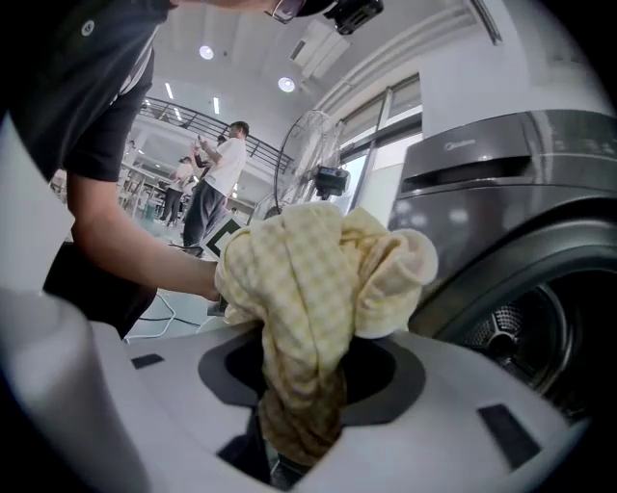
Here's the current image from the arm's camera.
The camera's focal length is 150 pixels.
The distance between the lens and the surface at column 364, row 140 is 209 centimeters.
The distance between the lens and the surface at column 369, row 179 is 187 centimeters.
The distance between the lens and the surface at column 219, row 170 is 121 centimeters.
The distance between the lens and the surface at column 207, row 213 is 130 centimeters.
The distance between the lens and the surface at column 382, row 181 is 166 centimeters.
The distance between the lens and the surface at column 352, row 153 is 236 centimeters.
